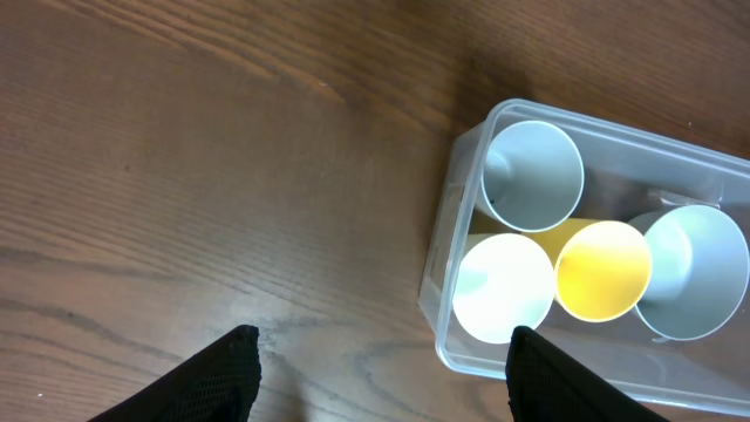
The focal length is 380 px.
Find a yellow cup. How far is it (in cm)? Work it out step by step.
Position in the image: (598, 251)
Opposite edges: (577, 219), (622, 315)
Size in pixels = √((622 − 577)² + (315 − 219)²) = 106 px
Physical size ≈ 7.6 cm
Distance from the camera = focal length × physical size / size in pixels = 380 × 7.6 / 106 = 27.2 cm
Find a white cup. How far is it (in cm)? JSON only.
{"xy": [532, 176], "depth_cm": 31.8}
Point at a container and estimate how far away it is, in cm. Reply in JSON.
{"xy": [652, 174], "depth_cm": 34.5}
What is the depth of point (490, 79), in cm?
34.6
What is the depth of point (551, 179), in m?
0.30
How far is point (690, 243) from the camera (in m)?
0.35
